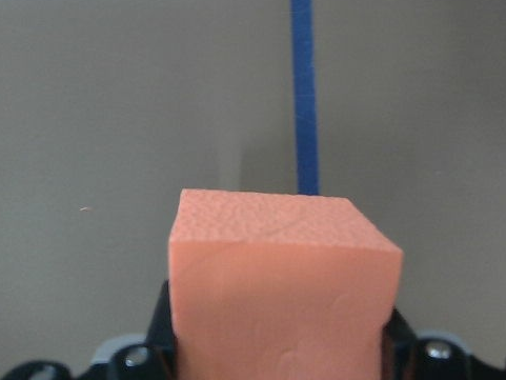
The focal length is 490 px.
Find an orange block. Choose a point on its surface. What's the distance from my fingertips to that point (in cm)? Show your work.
Where the fingertips would meet: pixel (268, 305), depth ≈ 16.0 cm
Orange block: pixel (285, 280), depth ≈ 12.1 cm
Ahead = object depth - fingertip depth = 12.1 - 16.0 = -3.9 cm
Right of the fingertips ≈ 0.1 cm
Down from the fingertips ≈ -2.0 cm
Total distance = sqrt(ahead^2 + right^2 + down^2) = sqrt((-3.9)^2 + 0.1^2 + (-2.0)^2) = 4.4 cm
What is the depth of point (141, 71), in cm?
22.8
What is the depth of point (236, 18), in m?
0.226
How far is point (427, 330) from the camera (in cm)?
22.3
